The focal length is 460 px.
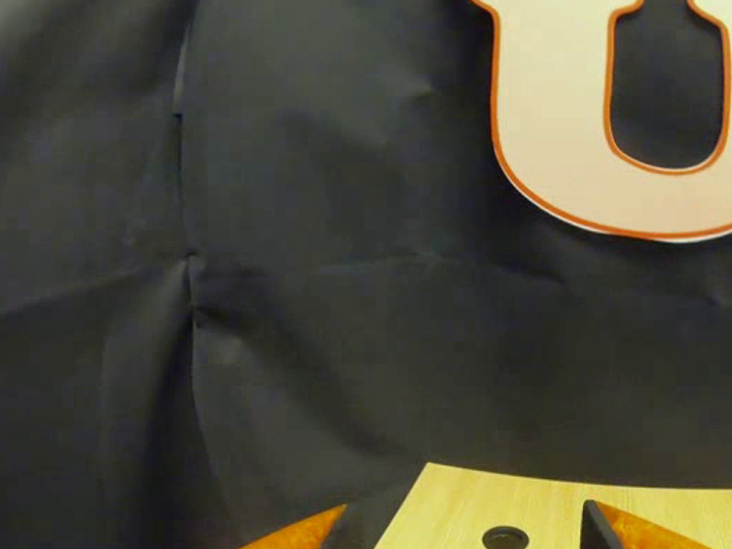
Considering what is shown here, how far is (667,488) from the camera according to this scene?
1.446ft

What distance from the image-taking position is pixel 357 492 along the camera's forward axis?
53.9 centimetres

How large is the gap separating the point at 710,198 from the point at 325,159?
370mm

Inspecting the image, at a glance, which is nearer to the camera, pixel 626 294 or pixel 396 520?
pixel 626 294

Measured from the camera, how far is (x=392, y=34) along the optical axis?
15.99 inches

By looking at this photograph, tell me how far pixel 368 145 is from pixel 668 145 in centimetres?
28.7

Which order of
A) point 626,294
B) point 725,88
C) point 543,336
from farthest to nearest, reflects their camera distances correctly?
point 543,336, point 626,294, point 725,88

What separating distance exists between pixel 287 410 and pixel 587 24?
564 mm

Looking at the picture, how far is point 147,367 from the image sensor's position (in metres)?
0.40

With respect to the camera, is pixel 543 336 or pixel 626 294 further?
pixel 543 336

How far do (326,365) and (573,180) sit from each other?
0.34 metres

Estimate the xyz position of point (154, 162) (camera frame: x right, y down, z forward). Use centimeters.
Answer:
(-21.9, -13.0, 40.4)

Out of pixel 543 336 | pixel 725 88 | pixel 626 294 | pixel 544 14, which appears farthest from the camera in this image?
pixel 543 336

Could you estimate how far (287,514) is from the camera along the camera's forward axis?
50.9cm

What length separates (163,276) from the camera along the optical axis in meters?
0.42

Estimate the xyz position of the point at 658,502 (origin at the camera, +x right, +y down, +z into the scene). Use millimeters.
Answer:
(372, 344, 422)

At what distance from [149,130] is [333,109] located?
0.622ft

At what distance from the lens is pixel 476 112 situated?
41.8 cm

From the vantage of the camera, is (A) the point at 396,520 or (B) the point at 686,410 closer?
(B) the point at 686,410

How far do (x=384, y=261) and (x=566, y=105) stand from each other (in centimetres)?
25.5

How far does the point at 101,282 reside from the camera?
1.205 ft

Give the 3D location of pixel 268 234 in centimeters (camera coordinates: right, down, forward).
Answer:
(-10.0, -4.6, 44.6)

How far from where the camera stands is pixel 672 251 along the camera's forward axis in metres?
0.34
